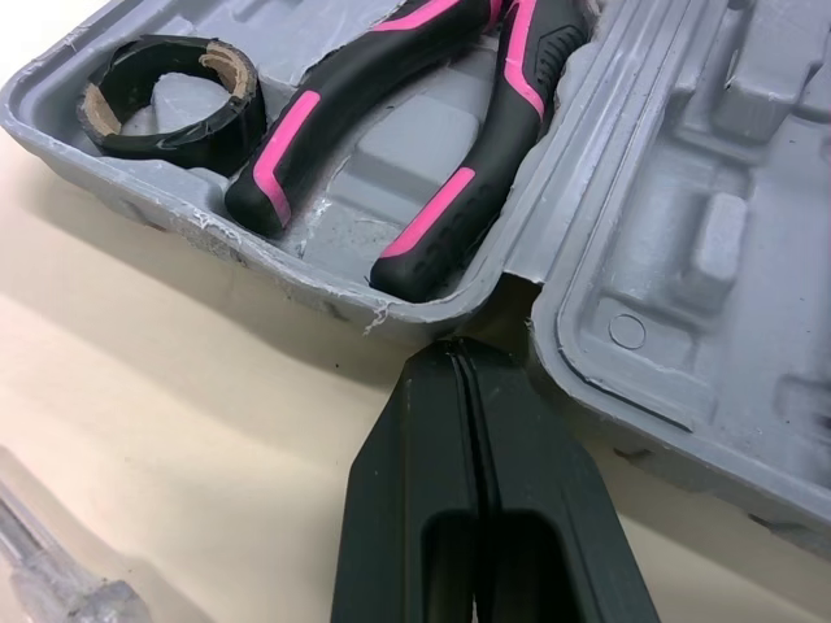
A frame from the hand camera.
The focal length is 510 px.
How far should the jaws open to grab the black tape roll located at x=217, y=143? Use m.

0.040

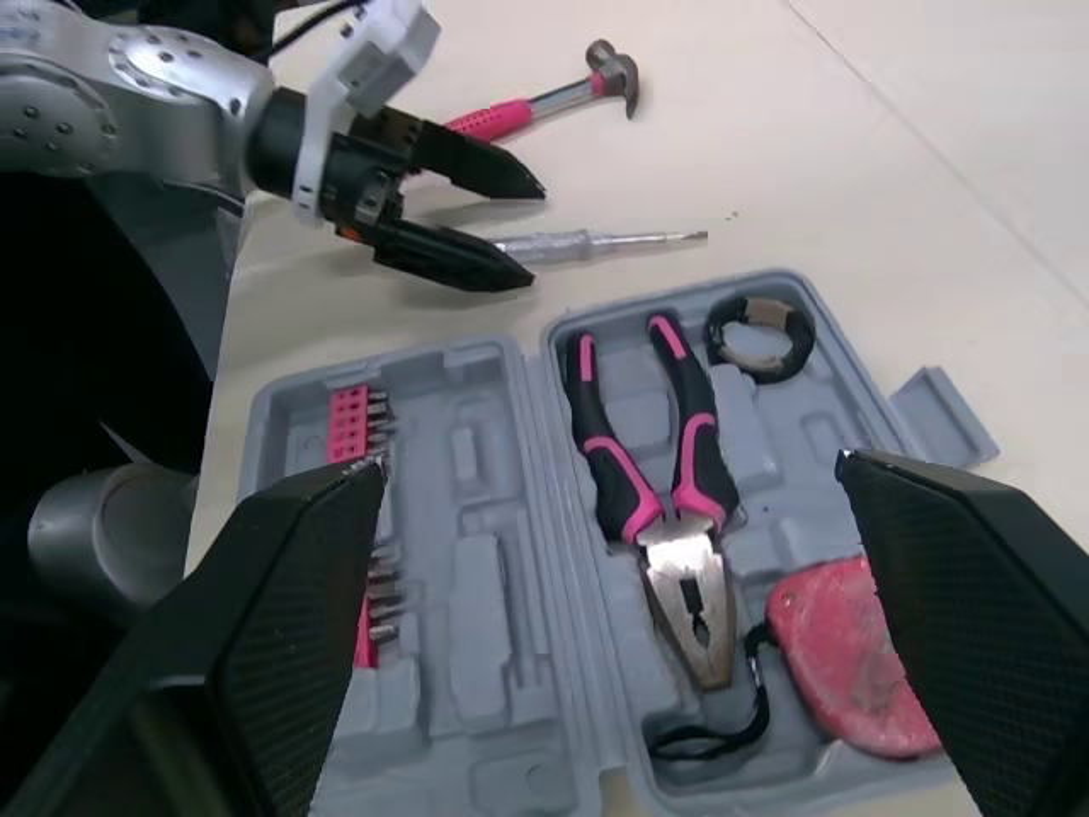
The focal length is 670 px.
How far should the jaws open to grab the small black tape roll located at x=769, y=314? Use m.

0.042

